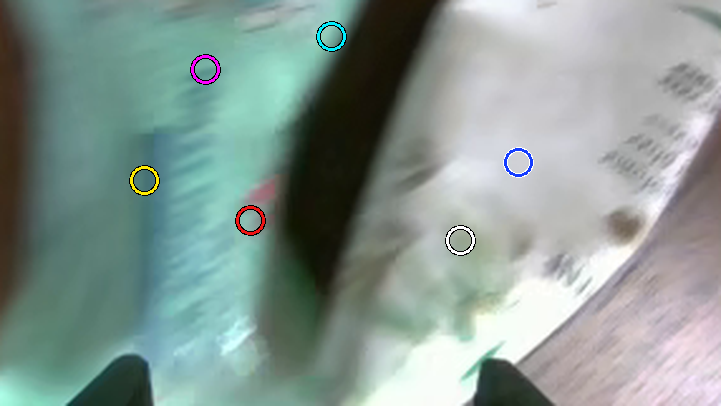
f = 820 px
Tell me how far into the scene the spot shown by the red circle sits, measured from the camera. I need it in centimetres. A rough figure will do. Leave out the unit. 17
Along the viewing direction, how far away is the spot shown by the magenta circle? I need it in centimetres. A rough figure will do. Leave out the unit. 17
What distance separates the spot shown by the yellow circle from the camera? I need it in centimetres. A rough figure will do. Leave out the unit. 17
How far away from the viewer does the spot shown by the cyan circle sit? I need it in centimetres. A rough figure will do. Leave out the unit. 18
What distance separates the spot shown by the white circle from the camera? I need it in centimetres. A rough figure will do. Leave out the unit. 17
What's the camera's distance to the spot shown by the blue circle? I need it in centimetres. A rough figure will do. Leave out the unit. 18
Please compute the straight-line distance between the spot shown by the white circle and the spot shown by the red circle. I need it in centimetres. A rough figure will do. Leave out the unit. 4
